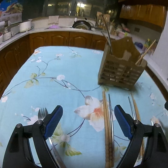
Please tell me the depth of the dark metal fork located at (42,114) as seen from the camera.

~0.170 metres

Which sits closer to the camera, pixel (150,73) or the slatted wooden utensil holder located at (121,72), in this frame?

the slatted wooden utensil holder located at (121,72)

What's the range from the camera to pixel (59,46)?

~0.482 metres

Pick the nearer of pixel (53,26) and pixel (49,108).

pixel (49,108)

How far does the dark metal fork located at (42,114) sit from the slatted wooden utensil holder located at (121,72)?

~0.259 metres

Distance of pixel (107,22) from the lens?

~1.135 metres

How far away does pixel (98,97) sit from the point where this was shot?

~0.240 metres

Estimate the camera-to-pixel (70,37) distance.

~1.052 metres

